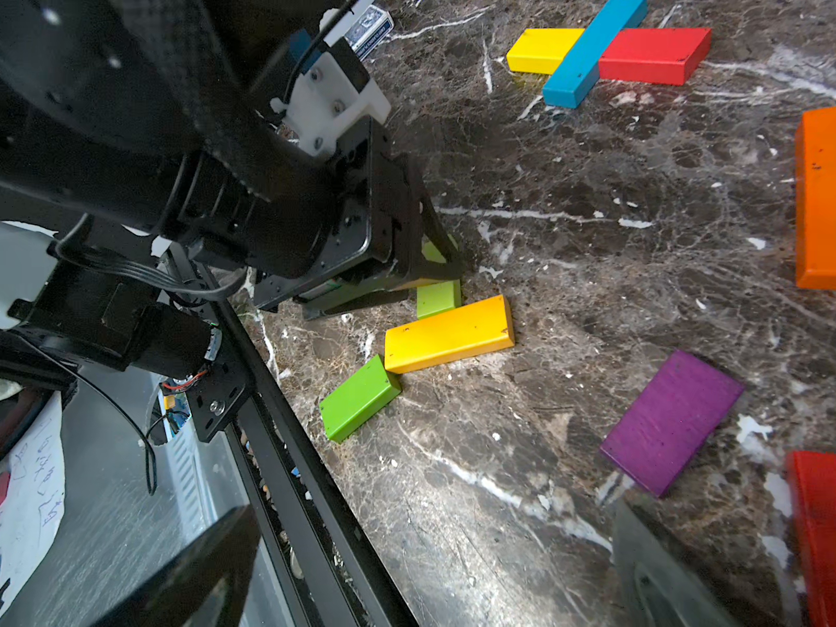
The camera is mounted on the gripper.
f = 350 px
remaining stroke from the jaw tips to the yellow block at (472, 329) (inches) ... 5.4
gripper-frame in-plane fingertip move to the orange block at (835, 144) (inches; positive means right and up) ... 7.5, 3.3
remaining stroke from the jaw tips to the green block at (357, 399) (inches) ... 5.4
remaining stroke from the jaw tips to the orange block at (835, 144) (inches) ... 4.8
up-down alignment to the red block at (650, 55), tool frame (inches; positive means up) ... 5.2
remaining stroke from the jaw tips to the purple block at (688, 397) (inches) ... 2.6
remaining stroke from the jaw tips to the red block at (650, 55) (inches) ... 8.9
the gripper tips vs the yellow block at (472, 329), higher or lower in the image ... lower
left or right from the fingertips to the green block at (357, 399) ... left
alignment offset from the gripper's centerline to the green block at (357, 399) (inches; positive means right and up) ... -2.0, -2.7
